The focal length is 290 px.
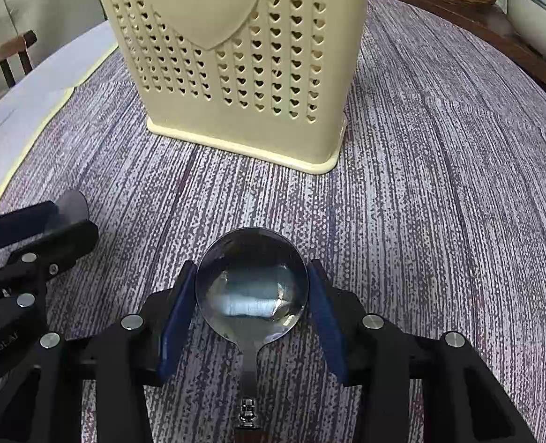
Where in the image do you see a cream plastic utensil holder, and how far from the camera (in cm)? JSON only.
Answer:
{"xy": [232, 47], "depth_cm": 10.7}

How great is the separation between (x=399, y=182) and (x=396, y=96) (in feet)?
0.300

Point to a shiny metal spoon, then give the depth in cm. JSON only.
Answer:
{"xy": [251, 290], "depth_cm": 10.5}

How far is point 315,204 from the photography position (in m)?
0.150

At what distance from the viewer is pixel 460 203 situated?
0.151 metres

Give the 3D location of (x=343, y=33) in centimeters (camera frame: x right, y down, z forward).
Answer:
(2.8, -6.8, 8.8)

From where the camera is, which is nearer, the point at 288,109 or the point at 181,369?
the point at 181,369

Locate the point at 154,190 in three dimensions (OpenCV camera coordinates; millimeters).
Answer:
(-68, -17, 155)

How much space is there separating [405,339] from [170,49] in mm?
157

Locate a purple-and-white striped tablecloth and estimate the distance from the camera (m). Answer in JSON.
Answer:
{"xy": [438, 219], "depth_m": 0.145}

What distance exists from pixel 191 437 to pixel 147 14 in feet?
0.622

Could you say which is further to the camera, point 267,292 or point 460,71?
point 460,71

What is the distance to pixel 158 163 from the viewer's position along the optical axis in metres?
0.165

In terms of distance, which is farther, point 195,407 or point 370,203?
point 370,203

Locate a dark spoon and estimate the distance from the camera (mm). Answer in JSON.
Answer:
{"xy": [73, 203], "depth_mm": 132}

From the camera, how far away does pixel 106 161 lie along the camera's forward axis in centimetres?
16.7

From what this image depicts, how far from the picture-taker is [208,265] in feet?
0.362

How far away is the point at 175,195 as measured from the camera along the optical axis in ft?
0.503

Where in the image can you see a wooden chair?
(1, 62)

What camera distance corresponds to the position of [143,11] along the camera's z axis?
9.8cm

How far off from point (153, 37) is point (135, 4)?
0.022m

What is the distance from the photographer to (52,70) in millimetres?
248
